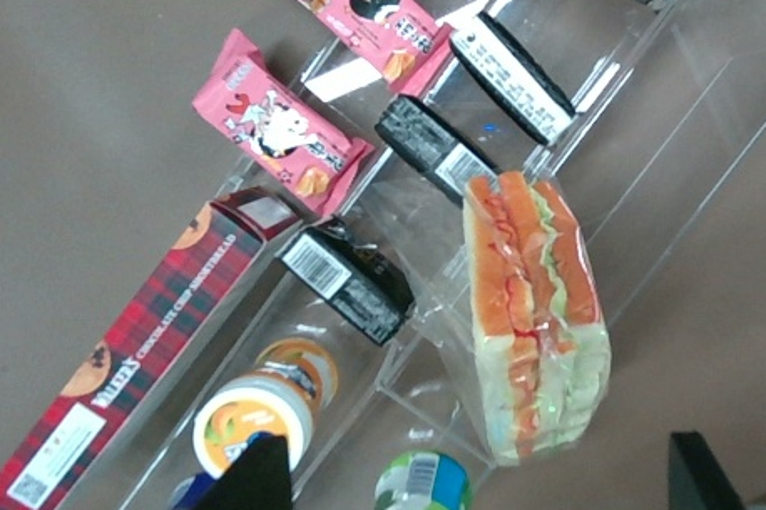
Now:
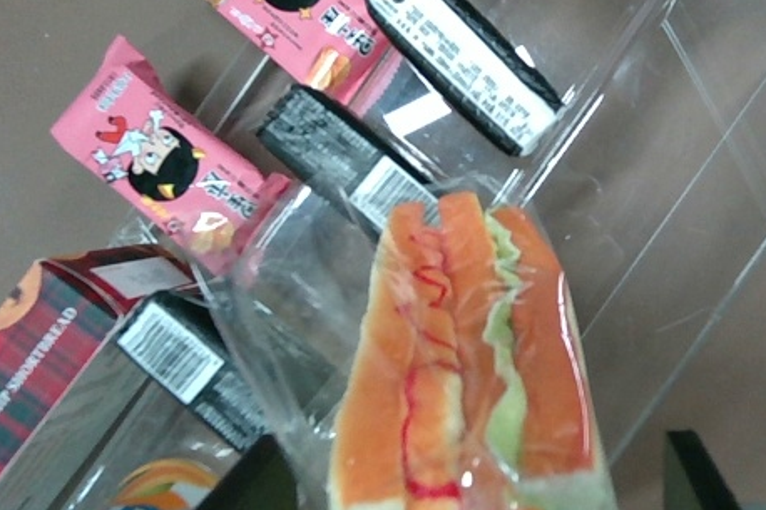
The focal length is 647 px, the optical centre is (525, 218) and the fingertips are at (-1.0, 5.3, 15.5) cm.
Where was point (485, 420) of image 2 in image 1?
[548, 302]
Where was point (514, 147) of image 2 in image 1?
[544, 140]
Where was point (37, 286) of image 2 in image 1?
[208, 220]
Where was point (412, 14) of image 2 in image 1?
[479, 49]
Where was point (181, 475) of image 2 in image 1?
[304, 348]
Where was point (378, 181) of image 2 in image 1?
[455, 159]
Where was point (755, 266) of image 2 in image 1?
[698, 216]
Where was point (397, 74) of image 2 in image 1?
[453, 74]
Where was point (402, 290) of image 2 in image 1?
[489, 234]
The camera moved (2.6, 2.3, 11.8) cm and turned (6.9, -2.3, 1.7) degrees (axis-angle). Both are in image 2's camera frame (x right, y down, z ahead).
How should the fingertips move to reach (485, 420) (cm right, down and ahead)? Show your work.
Match in image 1: (548, 302)
Lens distortion: small
Corrected for the turn = (548, 302) rotated by (-6.9, 2.3, -1.7) degrees = (579, 382)
Shift in x = 579 - 485 = 94 px
Pixels from centre = 579 - 525 = 54 px
Depth = (focal length * move right - pixels from centre * move ahead) / shift = (647 * 2.6 - 54 * 11.8) / 94 = (1682.2 - 637.2) / 94 = 1045 / 94 = 11.1 cm
Right of the camera = (x - centre x) * depth / focal length = (485 - 525) * 11.1 / 647 = -0.7 cm
Down from the camera = (y - centre y) * depth / focal length = (420 - 218) * 11.1 / 647 = 3.5 cm
From the fingertips = (right, down, depth) - fingertips = (-0.7, 3.5, 11.1) - (-1.0, 5.3, 15.5) = (0.3, -1.8, -4.4) cm
Is that point where the fingertips would close? no
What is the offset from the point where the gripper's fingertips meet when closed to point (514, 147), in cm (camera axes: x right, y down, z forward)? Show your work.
Match in image 1: (544, 140)
Lens distortion: small
Corrected for the turn = (544, 140) rotated by (-6.9, 2.3, -1.7) degrees = (569, 217)
Shift in y = 217 - 147 = 70 px
Pixels from centre = 217 - 218 = -1 px
Depth = (focal length * move down - pixels from centre * move ahead) / shift = (647 * 2.3 - (-1) * 11.8) / 70 = (1488.1 - (-11.8)) / 70 = 1499.9 / 70 = 21.4 cm
Right of the camera = (x - centre x) * depth / focal length = (514 - 525) * 21.4 / 647 = -0.4 cm
Down from the camera = (y - centre y) * depth / focal length = (147 - 218) * 21.4 / 647 = -2.3 cm
From the fingertips = (right, down, depth) - fingertips = (-0.4, -2.3, 21.4) - (-1.0, 5.3, 15.5) = (0.6, -7.6, 5.9) cm
Is that point where the fingertips would close? no
